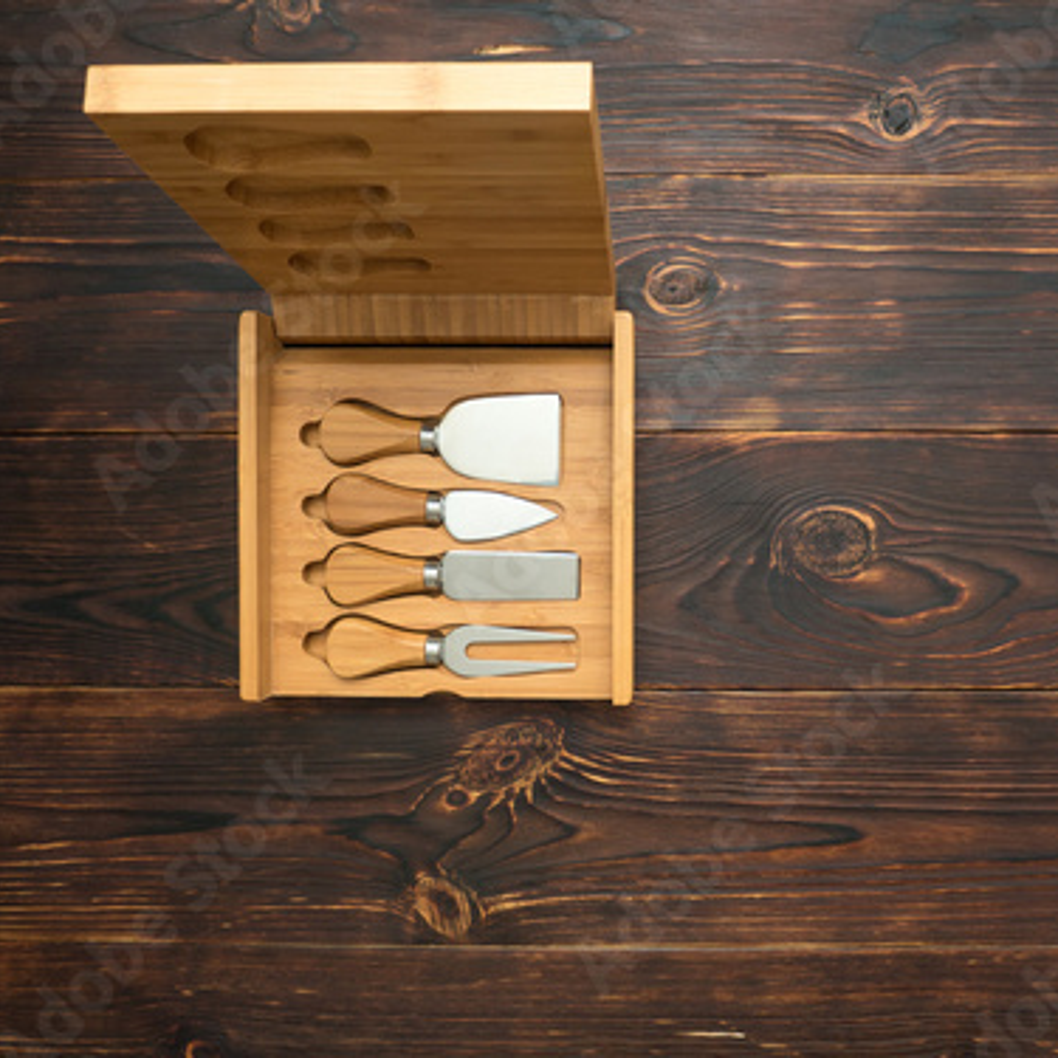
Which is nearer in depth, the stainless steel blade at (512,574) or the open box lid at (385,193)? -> open box lid
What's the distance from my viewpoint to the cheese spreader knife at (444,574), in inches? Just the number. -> 27.0
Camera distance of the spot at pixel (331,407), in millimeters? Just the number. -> 683
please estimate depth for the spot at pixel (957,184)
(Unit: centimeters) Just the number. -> 73.2
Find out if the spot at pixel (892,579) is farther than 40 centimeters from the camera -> Yes
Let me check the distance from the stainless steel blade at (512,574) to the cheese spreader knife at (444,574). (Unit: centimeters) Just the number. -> 3.4
